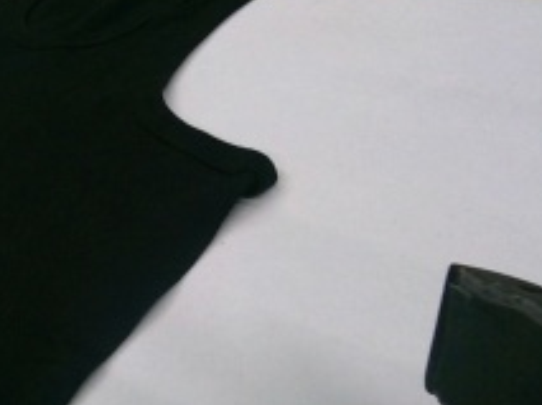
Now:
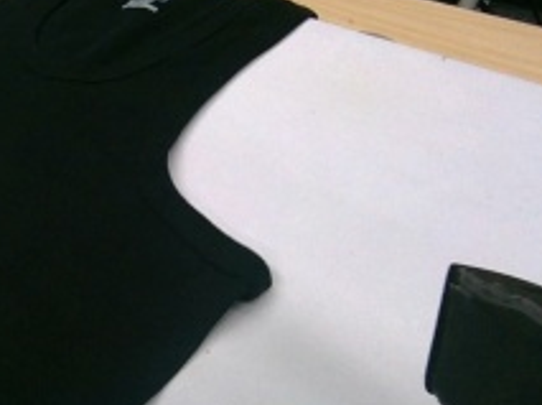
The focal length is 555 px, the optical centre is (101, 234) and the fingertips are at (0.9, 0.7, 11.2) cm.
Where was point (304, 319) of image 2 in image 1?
[311, 205]
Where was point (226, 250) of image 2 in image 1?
[229, 155]
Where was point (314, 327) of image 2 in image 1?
[322, 211]
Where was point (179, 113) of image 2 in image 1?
[170, 58]
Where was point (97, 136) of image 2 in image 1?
[93, 85]
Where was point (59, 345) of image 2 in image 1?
[74, 253]
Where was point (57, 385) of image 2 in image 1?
[76, 287]
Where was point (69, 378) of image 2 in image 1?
[88, 279]
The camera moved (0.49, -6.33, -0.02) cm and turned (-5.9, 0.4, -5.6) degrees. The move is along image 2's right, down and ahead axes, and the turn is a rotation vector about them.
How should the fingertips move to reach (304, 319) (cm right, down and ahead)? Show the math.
Match in image 1: (311, 205)
Lens distortion: small
Without the rotation = (311, 205) rotated by (5.9, -0.4, 5.6) degrees = (313, 168)
Shift in y = 168 - 319 = -151 px
Pixels from centre = 168 - 234 = -66 px
Depth = (focal length × move down - pixels from centre × move ahead) / shift = (555 × (-6.33) - (-66) × (-0.02)) / (-151) = (-3513.15 - 1.32) / (-151) = -3514.47 / (-151) = 23.3 cm
Right of the camera = (x - centre x) × depth / focal length = (304 - 101) × 23.3 / 555 = 8.5 cm
Down from the camera = (y - centre y) × depth / focal length = (319 - 234) × 23.3 / 555 = 3.6 cm
From the fingertips = (right, down, depth) - fingertips = (8.5, 3.6, 23.3) - (0.9, 0.7, 11.2) = (7.6, 2.9, 12.1) cm
Between the fingers? no
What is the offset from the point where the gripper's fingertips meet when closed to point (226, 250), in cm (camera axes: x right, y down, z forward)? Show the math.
Match in image 1: (229, 155)
Lens distortion: small
Without the rotation = (229, 155) rotated by (5.9, -0.4, 5.6) degrees = (237, 109)
Shift in y = 109 - 250 = -141 px
Pixels from centre = 109 - 234 = -125 px
Depth = (focal length × move down - pixels from centre × move ahead) / shift = (555 × (-6.33) - (-125) × (-0.02)) / (-141) = (-3513.15 - 2.5) / (-141) = -3515.65 / (-141) = 24.9 cm
Right of the camera = (x - centre x) × depth / focal length = (226 - 101) × 24.9 / 555 = 5.6 cm
Down from the camera = (y - centre y) × depth / focal length = (250 - 234) × 24.9 / 555 = 0.7 cm
From the fingertips = (right, down, depth) - fingertips = (5.6, 0.7, 24.9) - (0.9, 0.7, 11.2) = (4.7, 0.0, 13.7) cm
Between the fingers? no
